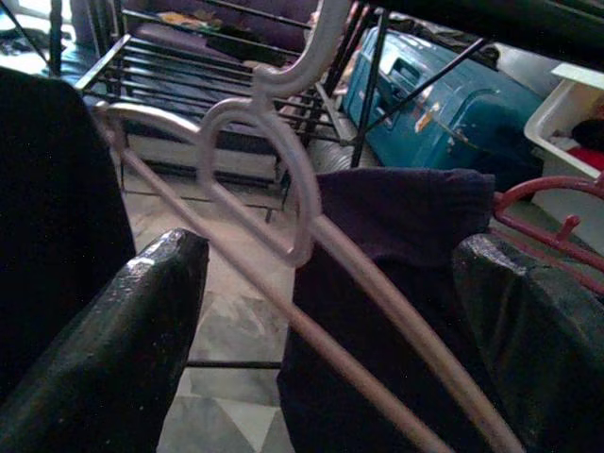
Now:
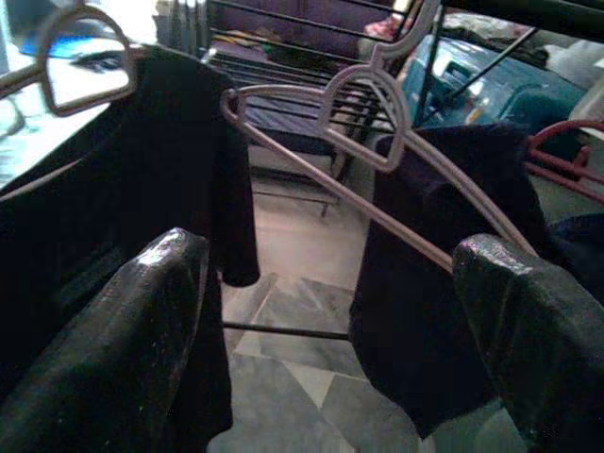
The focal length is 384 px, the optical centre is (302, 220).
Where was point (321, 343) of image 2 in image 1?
[261, 374]
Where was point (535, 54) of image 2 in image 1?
[485, 52]
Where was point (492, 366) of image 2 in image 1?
on the gripper
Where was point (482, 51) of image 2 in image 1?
[431, 47]
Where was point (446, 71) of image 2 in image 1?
[394, 68]
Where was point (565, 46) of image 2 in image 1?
[516, 47]
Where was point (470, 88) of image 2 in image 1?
[419, 90]
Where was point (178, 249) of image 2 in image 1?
on the gripper
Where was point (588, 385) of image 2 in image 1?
on the gripper
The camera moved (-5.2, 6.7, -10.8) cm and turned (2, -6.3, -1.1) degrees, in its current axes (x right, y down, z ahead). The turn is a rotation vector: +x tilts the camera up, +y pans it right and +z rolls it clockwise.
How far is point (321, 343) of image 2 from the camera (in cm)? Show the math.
In image 1: (261, 374)
Lens distortion: small
Without the rotation = (261, 374) rotated by (-2, 6.3, 1.1) degrees = (300, 388)
Disparity in y = 388 - 343 = 45 px
Pixels from centre = 388 - 220 = 168 px
Depth = (focal length × move down - pixels from centre × move ahead) / disparity = (384 × 6.7 - 168 × (-10.8)) / 45 = (2572.8 - (-1814.4)) / 45 = 4387.2 / 45 = 97.5 cm
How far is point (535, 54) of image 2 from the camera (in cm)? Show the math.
In image 1: (485, 52)
Lens distortion: small
Without the rotation = (485, 52) rotated by (-2, 6.3, 1.1) degrees = (540, 62)
Disparity in y = 62 - 54 = 8 px, too small to triangulate
Depth ≈ 106.0 cm
